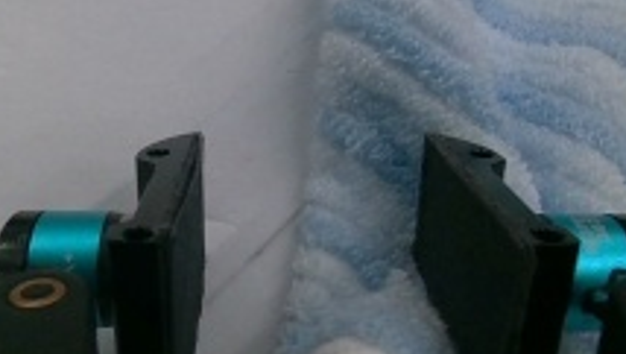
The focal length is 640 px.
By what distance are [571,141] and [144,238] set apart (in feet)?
0.248

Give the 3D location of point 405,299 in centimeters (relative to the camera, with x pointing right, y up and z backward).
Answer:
(1.3, -1.7, -9.2)

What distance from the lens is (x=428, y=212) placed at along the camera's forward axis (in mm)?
94

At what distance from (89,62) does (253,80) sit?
33mm

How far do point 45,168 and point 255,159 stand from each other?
1.53 inches

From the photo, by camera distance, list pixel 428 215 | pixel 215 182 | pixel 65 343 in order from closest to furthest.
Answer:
1. pixel 65 343
2. pixel 428 215
3. pixel 215 182

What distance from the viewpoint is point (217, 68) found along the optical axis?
0.129 m

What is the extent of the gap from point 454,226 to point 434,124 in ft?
0.077

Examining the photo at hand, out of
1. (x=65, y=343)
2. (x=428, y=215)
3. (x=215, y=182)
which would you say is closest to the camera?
(x=65, y=343)

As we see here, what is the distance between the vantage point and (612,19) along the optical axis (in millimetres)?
130

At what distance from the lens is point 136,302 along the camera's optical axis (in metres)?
0.070

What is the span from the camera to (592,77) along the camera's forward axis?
0.119 m

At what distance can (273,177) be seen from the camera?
0.119 m

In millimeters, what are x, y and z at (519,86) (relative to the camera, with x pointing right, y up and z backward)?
(37, 16, -117)

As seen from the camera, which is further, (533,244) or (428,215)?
(428,215)

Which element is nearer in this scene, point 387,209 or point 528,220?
point 528,220

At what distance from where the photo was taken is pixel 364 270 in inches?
3.71

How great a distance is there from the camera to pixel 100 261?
0.076m

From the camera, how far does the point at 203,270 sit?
108 millimetres

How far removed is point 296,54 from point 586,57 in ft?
0.182

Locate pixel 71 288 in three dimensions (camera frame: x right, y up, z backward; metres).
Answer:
(-0.026, -0.012, -0.068)
